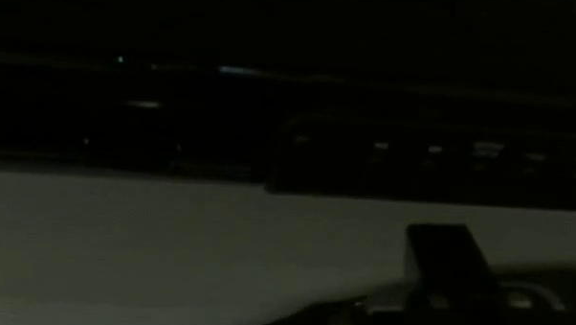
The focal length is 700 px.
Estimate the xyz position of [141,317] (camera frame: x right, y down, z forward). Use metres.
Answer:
(-0.056, 0.060, 0.270)

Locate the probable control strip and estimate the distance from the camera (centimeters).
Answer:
(493, 169), 17.2 centimeters

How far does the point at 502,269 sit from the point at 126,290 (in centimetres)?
14.7

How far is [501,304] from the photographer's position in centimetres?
12.8

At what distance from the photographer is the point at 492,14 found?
17.9 centimetres

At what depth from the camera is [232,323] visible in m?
0.275

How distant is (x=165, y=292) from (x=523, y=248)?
0.141 m

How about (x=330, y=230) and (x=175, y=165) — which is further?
(x=330, y=230)

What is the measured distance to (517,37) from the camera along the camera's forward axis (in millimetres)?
176

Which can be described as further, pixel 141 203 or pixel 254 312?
pixel 254 312

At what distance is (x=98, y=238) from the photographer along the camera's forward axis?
0.257 m

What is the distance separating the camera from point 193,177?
177 mm

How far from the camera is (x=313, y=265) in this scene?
26.9cm

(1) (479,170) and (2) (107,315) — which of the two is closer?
(1) (479,170)

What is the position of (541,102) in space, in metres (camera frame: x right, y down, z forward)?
(0.060, -0.014, 0.166)

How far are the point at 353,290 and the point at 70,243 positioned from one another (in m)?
0.108

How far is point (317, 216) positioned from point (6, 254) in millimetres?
113

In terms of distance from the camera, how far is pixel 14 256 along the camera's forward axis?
0.257m
